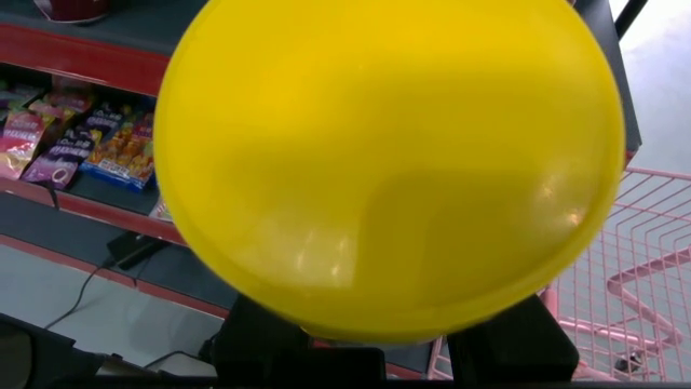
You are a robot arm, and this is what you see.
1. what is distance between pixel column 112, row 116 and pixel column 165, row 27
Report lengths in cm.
about 63.1 cm
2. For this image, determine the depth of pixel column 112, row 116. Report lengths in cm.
about 84.8 cm
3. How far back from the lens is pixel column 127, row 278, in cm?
about 107.2 cm
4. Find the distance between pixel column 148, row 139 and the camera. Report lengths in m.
about 0.787 m
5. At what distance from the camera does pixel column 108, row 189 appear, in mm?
about 742 mm
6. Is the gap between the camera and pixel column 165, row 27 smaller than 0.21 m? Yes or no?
no
